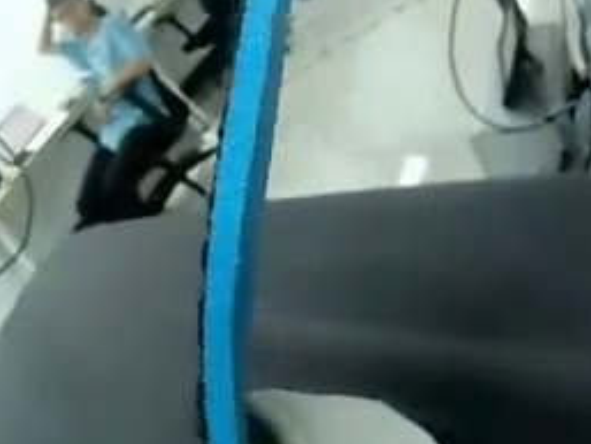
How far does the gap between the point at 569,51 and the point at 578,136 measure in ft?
0.927

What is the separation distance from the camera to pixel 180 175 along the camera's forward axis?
233.5 centimetres

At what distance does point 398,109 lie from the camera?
6.134 ft

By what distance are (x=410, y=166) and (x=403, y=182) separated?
0.255 feet

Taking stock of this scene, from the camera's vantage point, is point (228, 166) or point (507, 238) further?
point (507, 238)

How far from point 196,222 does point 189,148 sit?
244.3 cm

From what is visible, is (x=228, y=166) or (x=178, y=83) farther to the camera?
(x=178, y=83)

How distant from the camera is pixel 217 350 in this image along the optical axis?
0.076 meters

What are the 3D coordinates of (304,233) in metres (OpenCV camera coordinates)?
(0.007, 0.009, 0.371)

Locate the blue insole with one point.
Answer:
[242, 178]

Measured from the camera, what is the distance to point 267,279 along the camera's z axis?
360 mm

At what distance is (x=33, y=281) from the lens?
29.14 inches

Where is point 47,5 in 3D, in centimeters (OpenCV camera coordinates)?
(-108.4, -103.0, 185.8)

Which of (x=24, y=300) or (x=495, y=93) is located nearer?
(x=24, y=300)

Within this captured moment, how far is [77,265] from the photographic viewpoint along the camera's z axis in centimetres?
64.8

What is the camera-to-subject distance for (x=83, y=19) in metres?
1.907

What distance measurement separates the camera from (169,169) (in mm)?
2325

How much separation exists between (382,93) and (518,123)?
3.775 feet
